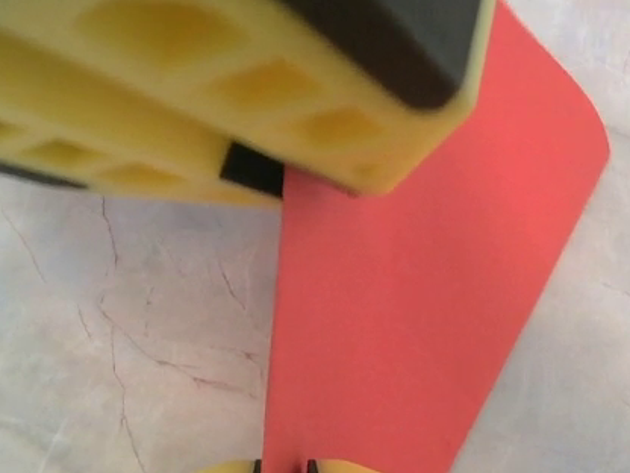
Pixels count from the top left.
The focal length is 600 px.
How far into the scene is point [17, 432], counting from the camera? Looks like 109 millimeters.
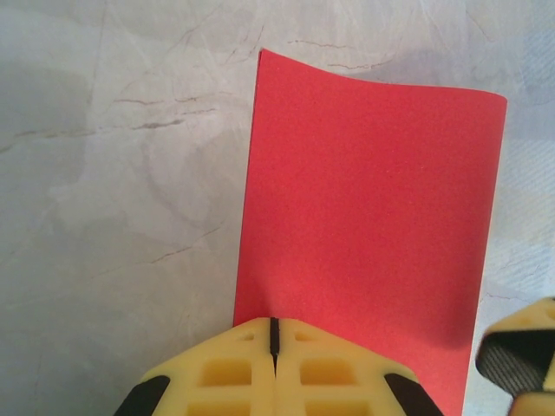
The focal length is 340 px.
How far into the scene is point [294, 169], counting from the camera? Looks like 90 millimeters.
